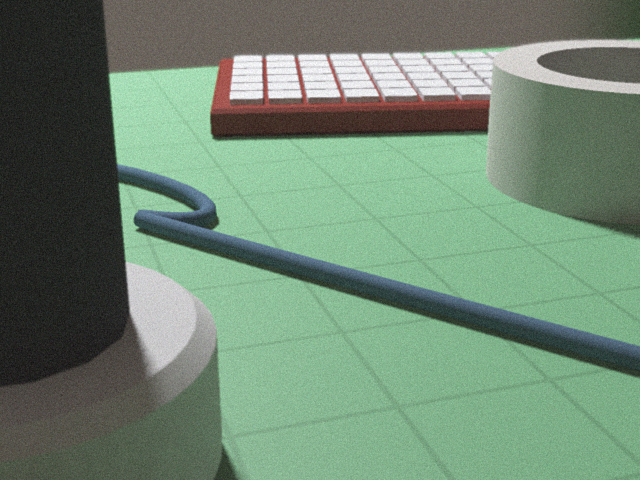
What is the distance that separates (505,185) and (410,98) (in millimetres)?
106

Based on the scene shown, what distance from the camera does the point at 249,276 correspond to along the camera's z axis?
0.303 m

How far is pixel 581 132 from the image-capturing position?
1.118 ft

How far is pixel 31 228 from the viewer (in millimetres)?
163

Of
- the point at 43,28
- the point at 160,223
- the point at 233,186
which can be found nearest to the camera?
the point at 43,28

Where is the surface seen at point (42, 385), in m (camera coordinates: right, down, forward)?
(-0.050, 0.026, 0.171)

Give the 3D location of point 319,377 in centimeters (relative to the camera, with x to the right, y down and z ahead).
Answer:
(0.0, 3.5, 24.3)

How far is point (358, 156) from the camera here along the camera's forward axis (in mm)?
427

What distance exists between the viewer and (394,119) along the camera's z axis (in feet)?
1.508

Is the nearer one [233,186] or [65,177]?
[65,177]

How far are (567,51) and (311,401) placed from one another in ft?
0.789

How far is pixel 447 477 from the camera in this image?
0.665 ft

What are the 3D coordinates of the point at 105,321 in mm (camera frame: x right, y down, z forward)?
(-41, 16, 182)

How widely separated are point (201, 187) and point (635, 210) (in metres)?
0.169

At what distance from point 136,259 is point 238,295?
4.7 centimetres

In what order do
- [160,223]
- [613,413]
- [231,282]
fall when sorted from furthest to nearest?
1. [160,223]
2. [231,282]
3. [613,413]

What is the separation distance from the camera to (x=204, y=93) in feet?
1.797

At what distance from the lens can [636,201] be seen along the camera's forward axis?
0.341 meters

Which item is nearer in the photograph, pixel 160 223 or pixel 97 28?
pixel 97 28

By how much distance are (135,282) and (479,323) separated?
0.103 metres

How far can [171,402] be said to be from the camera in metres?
0.174

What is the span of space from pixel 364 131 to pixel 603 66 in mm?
115
